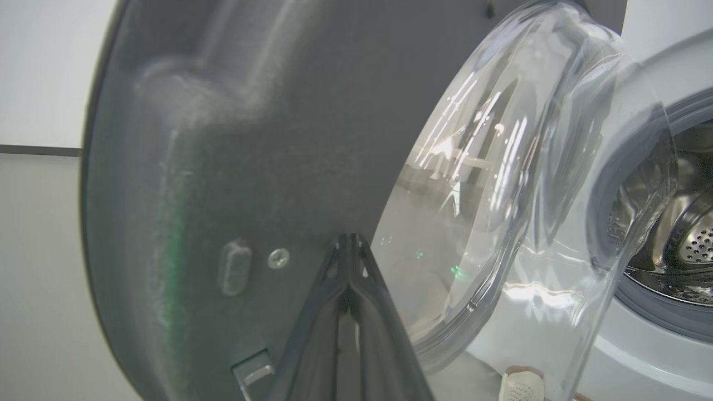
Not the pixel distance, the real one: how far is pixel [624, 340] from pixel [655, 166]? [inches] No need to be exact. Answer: about 10 in
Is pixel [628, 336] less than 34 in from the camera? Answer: yes
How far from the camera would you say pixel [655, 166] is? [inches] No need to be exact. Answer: about 12 in
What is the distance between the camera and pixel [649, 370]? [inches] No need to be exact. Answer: about 14 in
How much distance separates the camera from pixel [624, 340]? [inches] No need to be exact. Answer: about 15 in
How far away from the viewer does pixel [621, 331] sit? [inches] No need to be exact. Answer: about 15 in
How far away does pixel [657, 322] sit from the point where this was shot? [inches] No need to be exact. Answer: about 14 in
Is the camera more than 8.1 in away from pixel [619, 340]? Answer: yes
